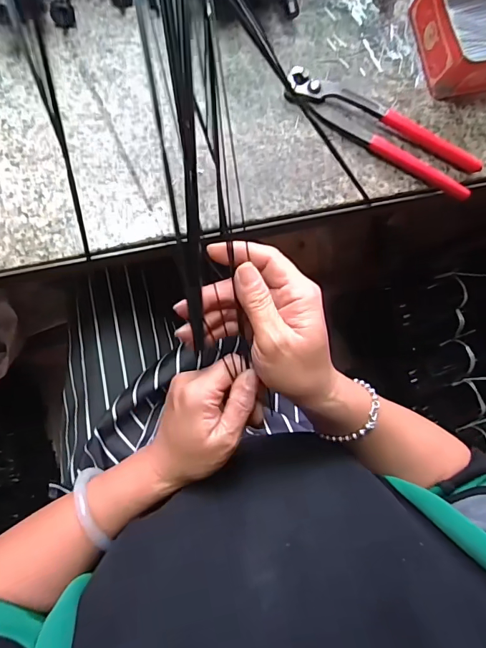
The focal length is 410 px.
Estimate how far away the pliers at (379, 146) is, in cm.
37.4
